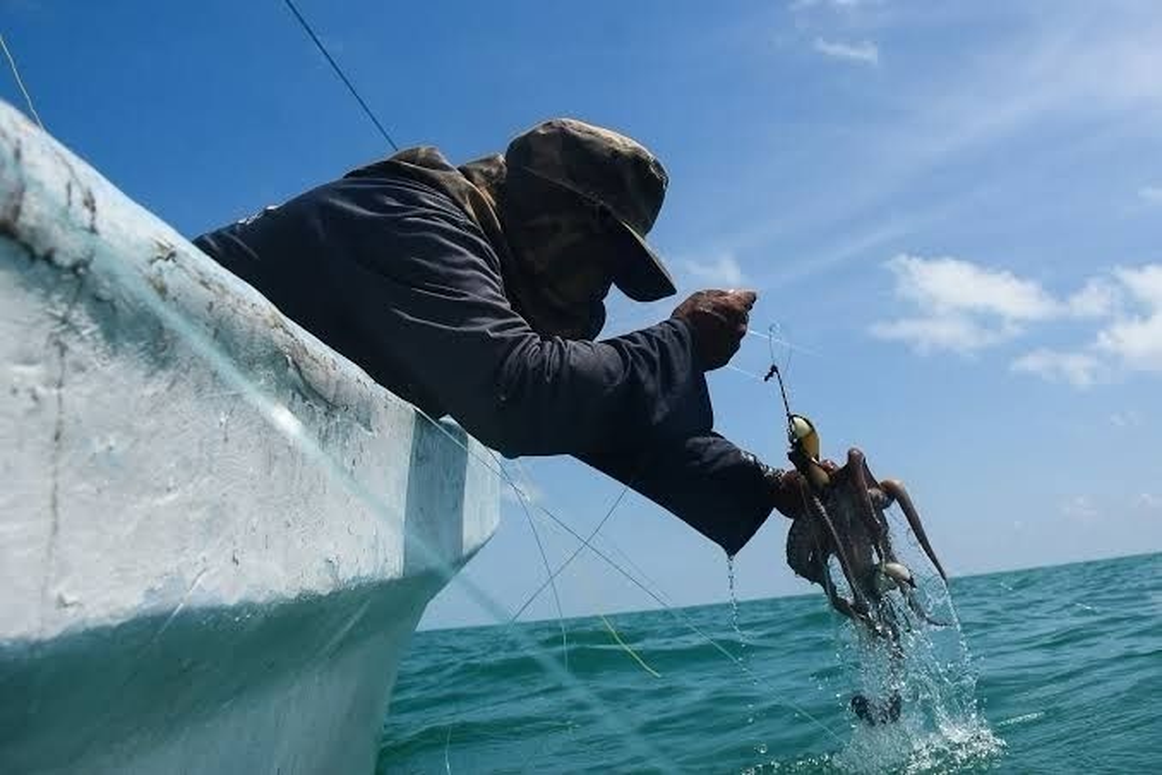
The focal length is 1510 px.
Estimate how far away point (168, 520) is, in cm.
122.6
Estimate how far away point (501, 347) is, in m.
1.75
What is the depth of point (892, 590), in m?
2.26
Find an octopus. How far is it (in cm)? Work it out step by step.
Position in the image: (856, 549)
Opposite edges: (804, 419), (897, 717)
Size in the image = sqrt((897 - 804)^2 + (717 - 419)^2) = 312 px
Physical size: about 46.5 cm
Depth = focal length * physical size / size in the image = 1510 * 46.5 / 312 = 225.0 cm
